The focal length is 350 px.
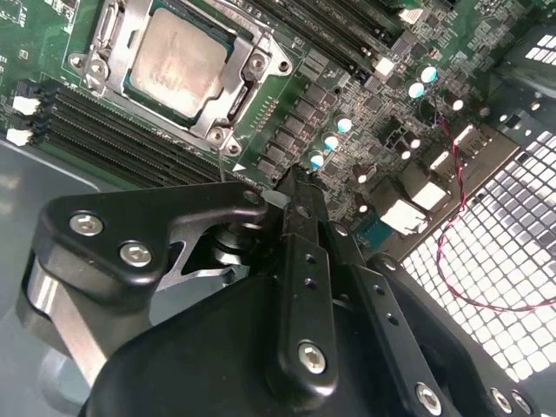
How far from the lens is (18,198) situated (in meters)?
0.178

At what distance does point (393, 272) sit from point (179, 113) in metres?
0.145

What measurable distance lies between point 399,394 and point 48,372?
0.133m

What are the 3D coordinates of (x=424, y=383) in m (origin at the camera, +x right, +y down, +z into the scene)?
(0.029, 0.035, 0.067)

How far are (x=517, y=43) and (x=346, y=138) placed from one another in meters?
0.098

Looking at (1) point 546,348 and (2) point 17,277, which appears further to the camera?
(2) point 17,277

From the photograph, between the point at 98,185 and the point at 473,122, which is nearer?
the point at 473,122

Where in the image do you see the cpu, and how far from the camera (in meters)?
(177, 60), 0.173 meters

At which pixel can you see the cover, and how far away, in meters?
[239,82], 0.180 meters

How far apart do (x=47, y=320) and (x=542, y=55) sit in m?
0.215

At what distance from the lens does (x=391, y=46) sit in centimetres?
16.0

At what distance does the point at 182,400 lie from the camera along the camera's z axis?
0.053m

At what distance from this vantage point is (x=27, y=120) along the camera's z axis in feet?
0.595

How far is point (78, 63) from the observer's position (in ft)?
0.600

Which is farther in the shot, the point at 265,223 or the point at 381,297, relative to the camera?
the point at 265,223

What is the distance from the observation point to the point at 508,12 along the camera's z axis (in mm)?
168

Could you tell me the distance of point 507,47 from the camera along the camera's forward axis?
0.579ft

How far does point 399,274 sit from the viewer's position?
0.364 feet

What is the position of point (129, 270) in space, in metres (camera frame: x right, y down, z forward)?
(-0.028, 0.012, 0.066)
